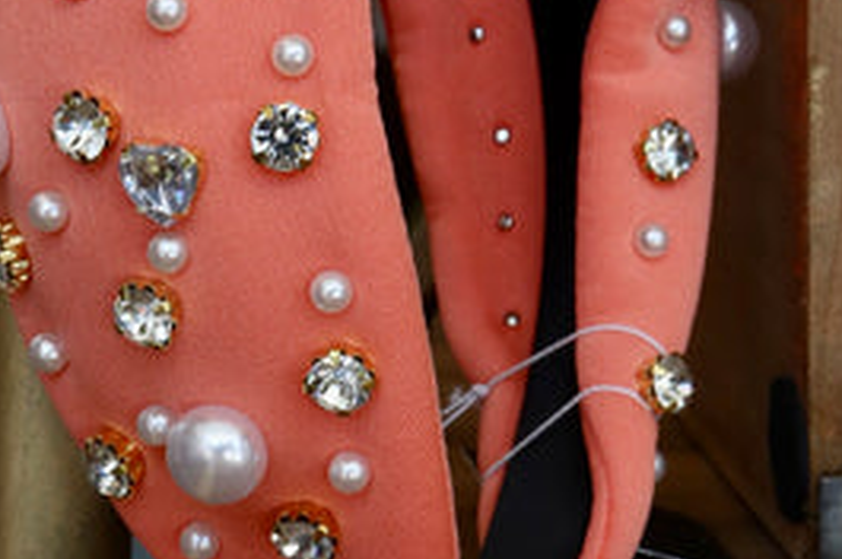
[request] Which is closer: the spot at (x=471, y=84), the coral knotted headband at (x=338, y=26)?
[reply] The coral knotted headband at (x=338, y=26) is closer to the camera.
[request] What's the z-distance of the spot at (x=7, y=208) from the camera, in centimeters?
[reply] Depth: 44.2 centimeters.
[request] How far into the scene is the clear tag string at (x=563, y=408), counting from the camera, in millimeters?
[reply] 487 millimeters from the camera.
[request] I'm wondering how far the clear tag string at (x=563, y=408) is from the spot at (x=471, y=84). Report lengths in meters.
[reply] That's roughly 0.059 meters.
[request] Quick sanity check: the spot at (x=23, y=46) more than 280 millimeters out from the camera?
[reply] yes
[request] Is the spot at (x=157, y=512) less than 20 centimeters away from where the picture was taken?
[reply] no
